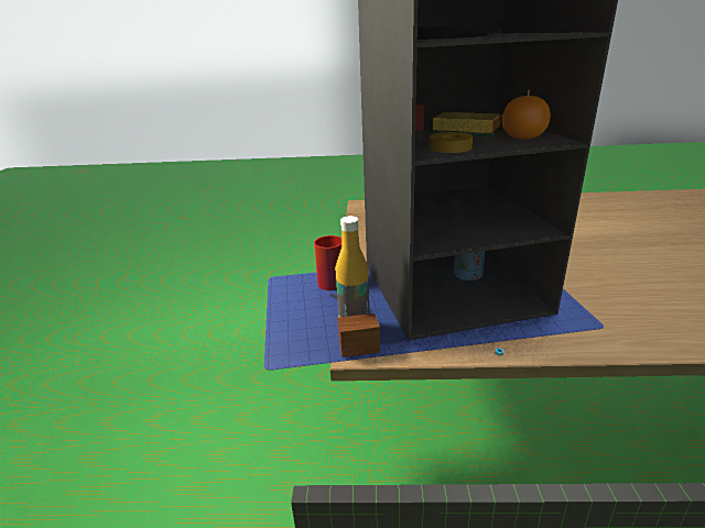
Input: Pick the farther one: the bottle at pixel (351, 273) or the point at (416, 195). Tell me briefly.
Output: Farther: the point at (416, 195)
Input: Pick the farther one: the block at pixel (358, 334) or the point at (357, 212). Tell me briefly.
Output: Farther: the point at (357, 212)
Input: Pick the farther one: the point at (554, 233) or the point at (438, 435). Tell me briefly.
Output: Farther: the point at (438, 435)
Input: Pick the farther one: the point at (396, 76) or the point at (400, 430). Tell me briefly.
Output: Farther: the point at (400, 430)
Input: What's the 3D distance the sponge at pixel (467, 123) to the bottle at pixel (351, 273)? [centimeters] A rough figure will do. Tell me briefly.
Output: 35 cm or so.
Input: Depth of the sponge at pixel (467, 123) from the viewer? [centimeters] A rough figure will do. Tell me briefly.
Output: About 85 cm.
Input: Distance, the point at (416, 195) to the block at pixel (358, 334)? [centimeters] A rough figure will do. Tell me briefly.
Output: They're about 42 cm apart.
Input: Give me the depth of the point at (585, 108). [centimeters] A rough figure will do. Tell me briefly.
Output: Maybe 75 cm.
